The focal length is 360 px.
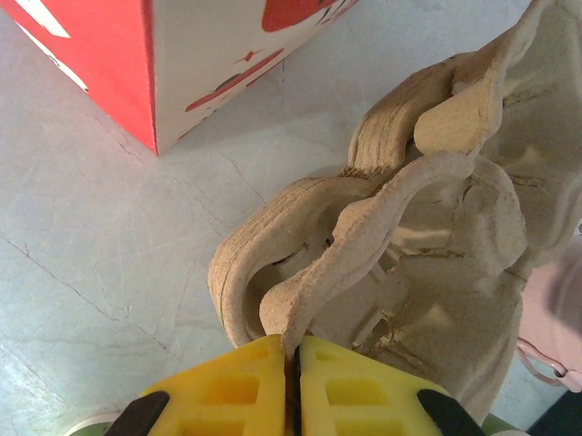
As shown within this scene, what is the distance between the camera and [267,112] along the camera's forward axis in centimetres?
23.6

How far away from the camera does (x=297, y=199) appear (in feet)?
0.560

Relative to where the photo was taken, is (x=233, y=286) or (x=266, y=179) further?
(x=266, y=179)

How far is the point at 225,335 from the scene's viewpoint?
0.787 feet

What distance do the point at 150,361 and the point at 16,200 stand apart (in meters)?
0.123

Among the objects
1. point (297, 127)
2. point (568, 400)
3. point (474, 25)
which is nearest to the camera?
point (297, 127)

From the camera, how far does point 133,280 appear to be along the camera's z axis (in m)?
0.218

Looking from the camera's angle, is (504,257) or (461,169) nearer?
(461,169)

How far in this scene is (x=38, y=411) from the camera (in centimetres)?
20.7

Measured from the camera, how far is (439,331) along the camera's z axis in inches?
5.86

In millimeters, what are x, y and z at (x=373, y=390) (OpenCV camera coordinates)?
(17, 33, 68)

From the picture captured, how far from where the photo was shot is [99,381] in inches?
8.54

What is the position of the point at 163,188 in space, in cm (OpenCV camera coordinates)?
(-7.6, -1.9, 21.9)

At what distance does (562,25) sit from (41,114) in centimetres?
24.5

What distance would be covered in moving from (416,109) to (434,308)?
3.55 inches

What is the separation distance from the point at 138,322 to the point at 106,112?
0.126 metres

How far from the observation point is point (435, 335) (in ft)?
0.488

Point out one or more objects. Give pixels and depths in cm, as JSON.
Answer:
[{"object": "carrier", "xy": [409, 272], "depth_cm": 15.3}]
